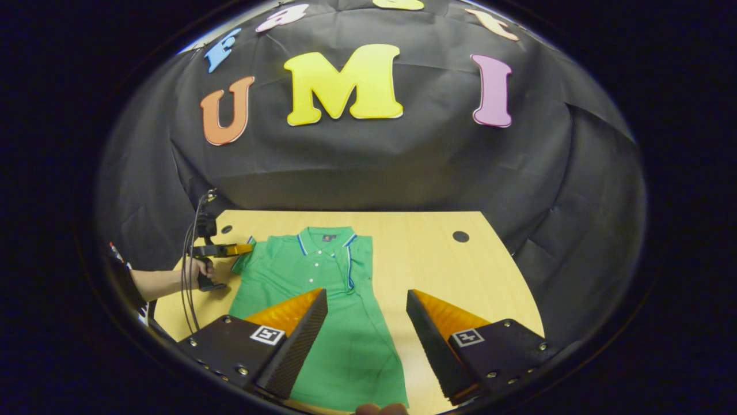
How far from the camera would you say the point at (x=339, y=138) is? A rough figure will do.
The point at (x=339, y=138) sits about 50 cm away.
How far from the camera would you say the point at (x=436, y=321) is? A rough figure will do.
The point at (x=436, y=321) sits about 9 cm away.
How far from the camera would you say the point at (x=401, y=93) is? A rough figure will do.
The point at (x=401, y=93) sits about 40 cm away.
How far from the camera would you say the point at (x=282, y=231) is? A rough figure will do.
The point at (x=282, y=231) sits about 56 cm away.
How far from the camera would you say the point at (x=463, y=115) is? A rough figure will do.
The point at (x=463, y=115) sits about 41 cm away.
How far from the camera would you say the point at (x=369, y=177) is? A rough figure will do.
The point at (x=369, y=177) sits about 57 cm away.
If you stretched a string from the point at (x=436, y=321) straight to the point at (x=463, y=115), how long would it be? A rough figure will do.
It comes to 56 cm.
